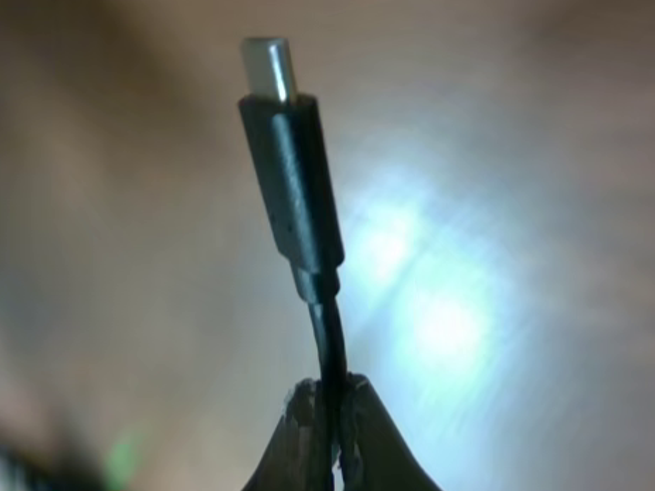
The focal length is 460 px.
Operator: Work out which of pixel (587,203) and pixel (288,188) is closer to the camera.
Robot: Pixel (288,188) is closest.
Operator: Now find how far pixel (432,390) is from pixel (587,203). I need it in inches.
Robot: My estimate is 4.3 in.
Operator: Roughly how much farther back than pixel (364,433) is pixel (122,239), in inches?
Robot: 7.2 in more distance.
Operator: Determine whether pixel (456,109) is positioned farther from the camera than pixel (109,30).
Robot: No
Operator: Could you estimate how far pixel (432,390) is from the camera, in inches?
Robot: The depth is 8.4 in.
